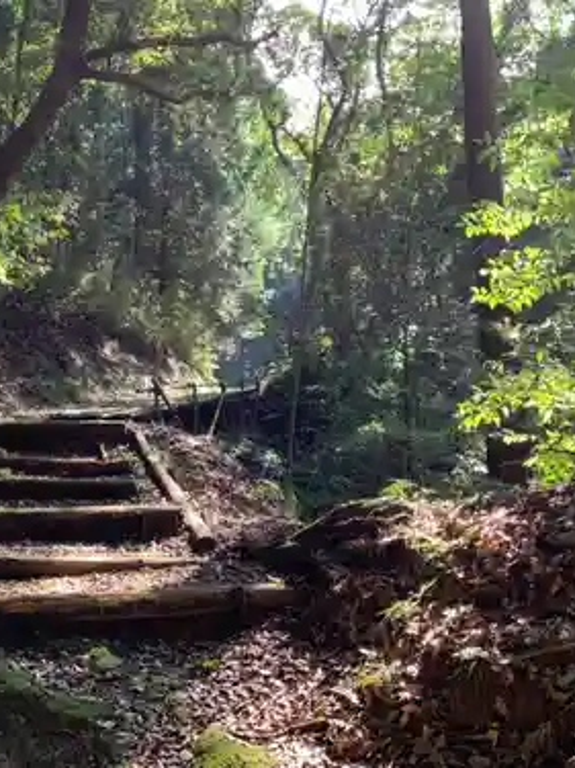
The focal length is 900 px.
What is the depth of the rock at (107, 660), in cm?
437.7
